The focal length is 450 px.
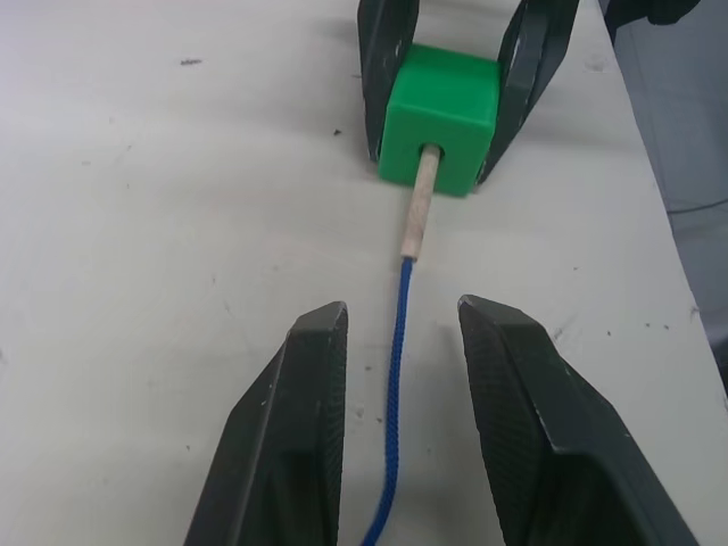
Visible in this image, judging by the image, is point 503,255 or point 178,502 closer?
point 178,502

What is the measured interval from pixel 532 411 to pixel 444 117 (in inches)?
3.12

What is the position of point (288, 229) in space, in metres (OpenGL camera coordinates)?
(-0.021, 0.012, -0.126)

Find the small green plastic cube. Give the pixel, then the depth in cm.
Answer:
(443,117), 11.4 cm

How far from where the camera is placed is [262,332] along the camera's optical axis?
0.11m

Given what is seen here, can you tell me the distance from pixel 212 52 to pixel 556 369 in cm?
16.5

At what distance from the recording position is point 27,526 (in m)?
0.09

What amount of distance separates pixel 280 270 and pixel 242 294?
1.1cm

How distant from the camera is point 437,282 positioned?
0.12 metres

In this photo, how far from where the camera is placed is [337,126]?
149mm

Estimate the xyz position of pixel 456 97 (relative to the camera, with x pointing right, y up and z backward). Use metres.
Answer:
(0.025, 0.046, -0.117)

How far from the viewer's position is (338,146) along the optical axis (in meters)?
0.14

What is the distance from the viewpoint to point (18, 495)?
0.09 metres

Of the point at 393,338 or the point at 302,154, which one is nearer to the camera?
the point at 393,338

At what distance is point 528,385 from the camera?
0.210ft

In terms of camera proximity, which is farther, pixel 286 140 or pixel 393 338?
pixel 286 140

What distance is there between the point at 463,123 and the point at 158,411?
10.0cm

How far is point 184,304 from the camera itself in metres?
0.11

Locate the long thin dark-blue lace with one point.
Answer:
(393, 364)
